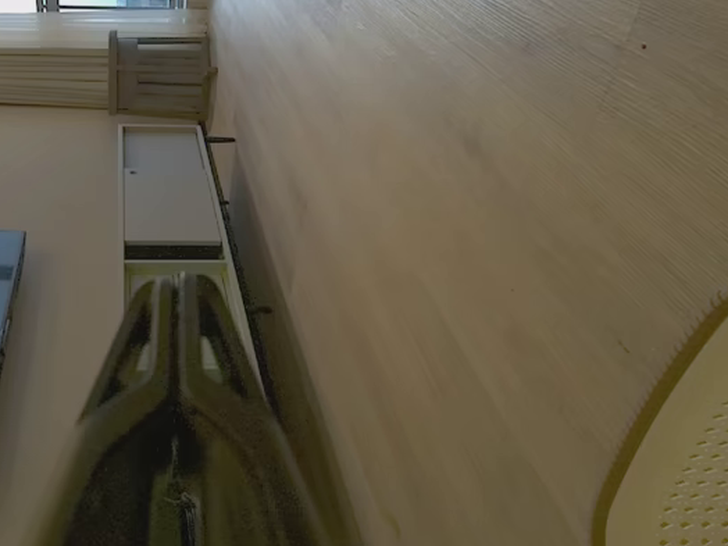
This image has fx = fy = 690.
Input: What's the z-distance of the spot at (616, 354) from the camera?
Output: Maybe 0.795 m.
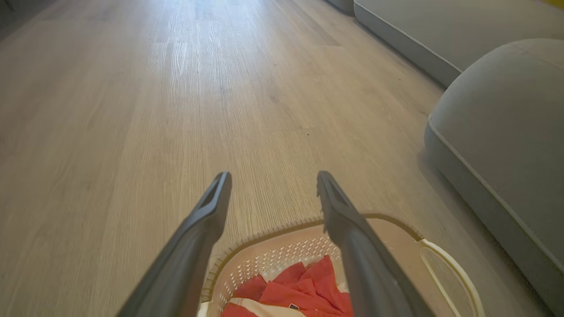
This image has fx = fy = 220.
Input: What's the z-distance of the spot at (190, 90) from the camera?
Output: Maybe 0.717 m.
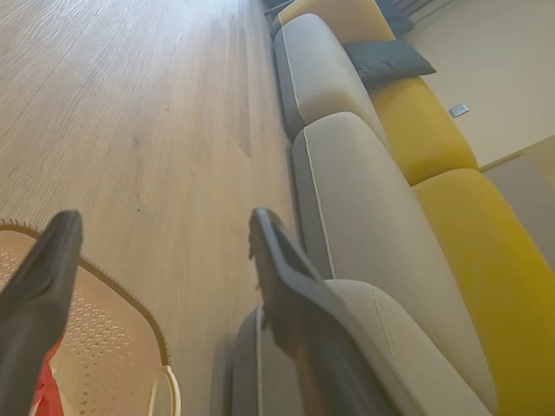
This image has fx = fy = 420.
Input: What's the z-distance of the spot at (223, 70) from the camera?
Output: Maybe 1.725 m.
